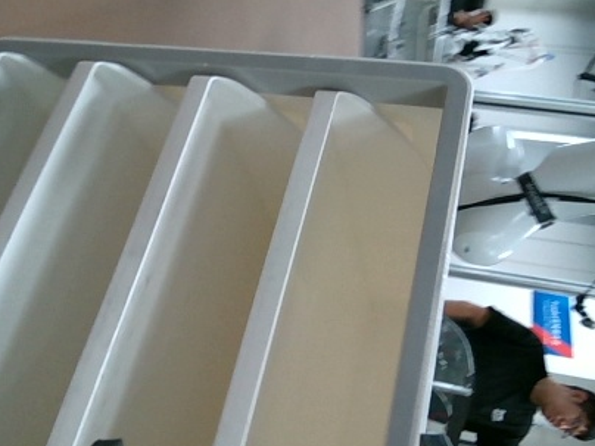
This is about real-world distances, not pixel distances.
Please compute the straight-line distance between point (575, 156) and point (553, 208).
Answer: 0.082m
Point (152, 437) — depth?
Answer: 0.240m
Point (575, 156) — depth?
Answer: 0.791m
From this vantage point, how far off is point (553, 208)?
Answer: 0.830m
